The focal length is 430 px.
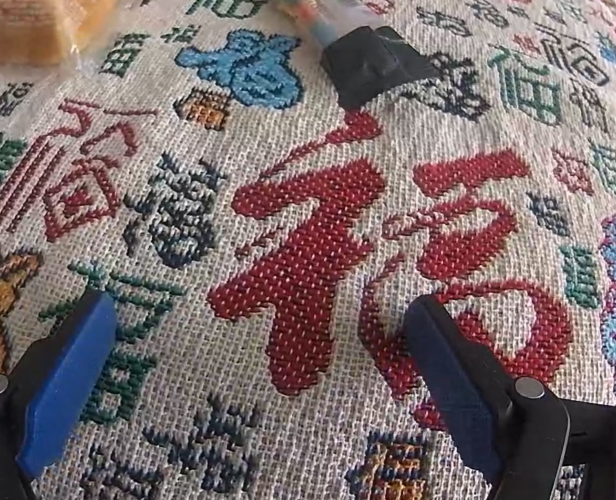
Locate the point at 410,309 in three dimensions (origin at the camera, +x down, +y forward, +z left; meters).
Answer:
(0.017, 0.117, -0.029)

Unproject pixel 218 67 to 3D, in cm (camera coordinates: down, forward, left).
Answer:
(-7.9, 17.1, 3.8)

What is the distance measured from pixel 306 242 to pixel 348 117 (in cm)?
6.1

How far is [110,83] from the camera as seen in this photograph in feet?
0.533

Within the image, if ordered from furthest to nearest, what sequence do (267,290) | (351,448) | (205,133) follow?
(205,133)
(267,290)
(351,448)

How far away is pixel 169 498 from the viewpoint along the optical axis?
0.300ft

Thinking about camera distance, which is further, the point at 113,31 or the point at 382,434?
the point at 113,31

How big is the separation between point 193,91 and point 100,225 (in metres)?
0.071

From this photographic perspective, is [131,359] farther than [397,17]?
No

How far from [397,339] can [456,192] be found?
0.062 m

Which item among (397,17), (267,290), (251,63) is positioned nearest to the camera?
(267,290)

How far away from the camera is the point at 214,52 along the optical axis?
0.176 metres

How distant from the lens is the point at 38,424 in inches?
2.44

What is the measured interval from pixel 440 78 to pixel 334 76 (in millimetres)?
56

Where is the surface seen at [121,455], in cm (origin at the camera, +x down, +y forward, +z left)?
(5.6, 9.5, 4.6)

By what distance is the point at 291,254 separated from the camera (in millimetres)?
131

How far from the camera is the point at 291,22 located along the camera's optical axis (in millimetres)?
192

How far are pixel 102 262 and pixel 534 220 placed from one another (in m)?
0.153

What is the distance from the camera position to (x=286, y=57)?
180 mm

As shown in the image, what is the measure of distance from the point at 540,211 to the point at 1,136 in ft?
0.733

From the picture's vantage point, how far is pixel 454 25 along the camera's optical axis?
214 millimetres

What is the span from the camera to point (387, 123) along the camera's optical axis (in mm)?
164

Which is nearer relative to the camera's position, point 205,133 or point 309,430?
point 309,430
